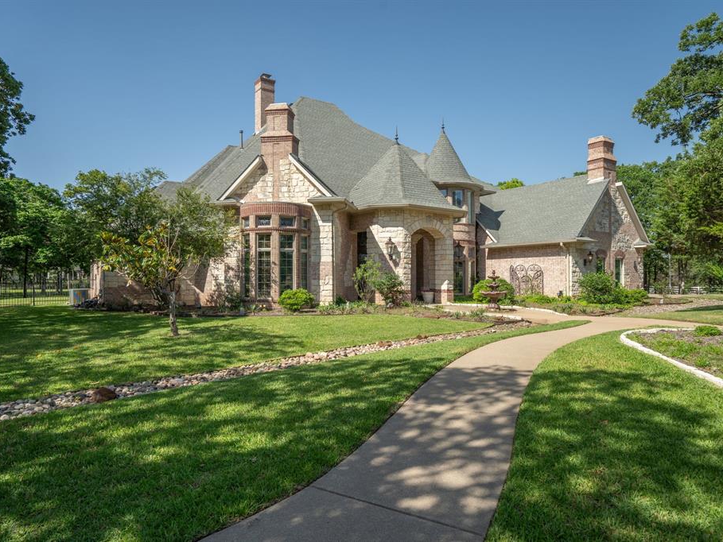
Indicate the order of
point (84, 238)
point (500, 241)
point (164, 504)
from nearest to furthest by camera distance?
1. point (164, 504)
2. point (84, 238)
3. point (500, 241)

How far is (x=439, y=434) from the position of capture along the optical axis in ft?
13.9

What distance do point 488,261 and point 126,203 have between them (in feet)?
67.6

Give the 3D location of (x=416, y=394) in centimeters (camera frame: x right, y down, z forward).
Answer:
(74, 167, 558)

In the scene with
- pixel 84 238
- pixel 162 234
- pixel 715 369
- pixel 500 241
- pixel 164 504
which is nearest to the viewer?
pixel 164 504

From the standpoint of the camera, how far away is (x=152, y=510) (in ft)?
9.59

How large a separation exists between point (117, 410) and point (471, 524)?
4.51 metres

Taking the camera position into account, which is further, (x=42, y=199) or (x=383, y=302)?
(x=42, y=199)

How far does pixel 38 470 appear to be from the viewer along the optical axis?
3.58 m

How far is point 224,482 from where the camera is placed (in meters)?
3.28

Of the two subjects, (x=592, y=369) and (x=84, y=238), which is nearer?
(x=592, y=369)

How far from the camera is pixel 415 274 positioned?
21887mm

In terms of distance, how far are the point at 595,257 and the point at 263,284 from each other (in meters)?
19.1

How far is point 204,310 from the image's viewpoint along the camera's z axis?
58.8 feet

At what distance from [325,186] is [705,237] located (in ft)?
53.5

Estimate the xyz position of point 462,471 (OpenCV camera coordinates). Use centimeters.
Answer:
(85, 168, 345)

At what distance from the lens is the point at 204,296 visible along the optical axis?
817 inches

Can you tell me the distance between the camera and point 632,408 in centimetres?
478

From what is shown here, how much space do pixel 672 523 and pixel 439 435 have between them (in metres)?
1.98

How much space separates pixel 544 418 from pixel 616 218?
1028 inches

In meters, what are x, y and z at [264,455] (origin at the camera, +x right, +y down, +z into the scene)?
(-0.88, 1.67, 3.75)

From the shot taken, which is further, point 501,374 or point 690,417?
point 501,374

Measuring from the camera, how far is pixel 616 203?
25.9 m
